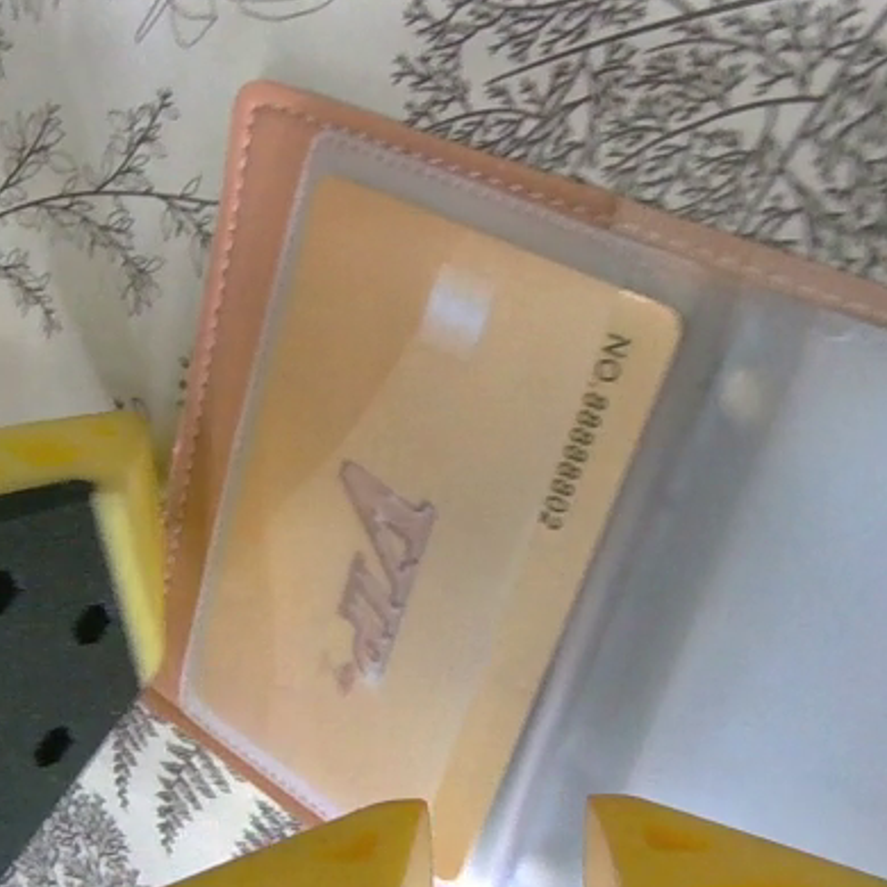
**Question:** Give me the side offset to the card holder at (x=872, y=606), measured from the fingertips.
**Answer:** Right 1.7 inches.

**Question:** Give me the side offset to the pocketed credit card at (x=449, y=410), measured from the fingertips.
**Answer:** Left 0.3 inches.

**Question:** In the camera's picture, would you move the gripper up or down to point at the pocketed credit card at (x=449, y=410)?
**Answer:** Up.

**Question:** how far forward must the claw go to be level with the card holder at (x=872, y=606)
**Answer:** 0.7 inches.

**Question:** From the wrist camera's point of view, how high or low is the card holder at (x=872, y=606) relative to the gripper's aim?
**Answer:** Up 0.7 inches.

